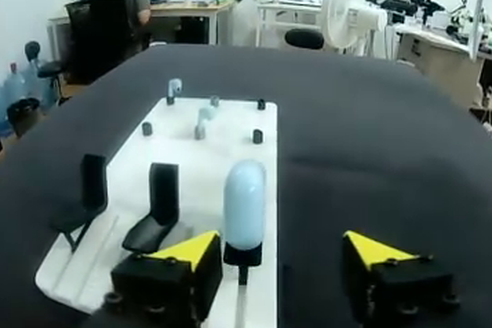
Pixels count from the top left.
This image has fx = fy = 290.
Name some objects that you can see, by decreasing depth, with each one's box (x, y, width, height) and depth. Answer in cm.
black office chair: [284, 29, 41, 22], 196.0 cm
black office chair: [25, 41, 44, 64], 163.7 cm

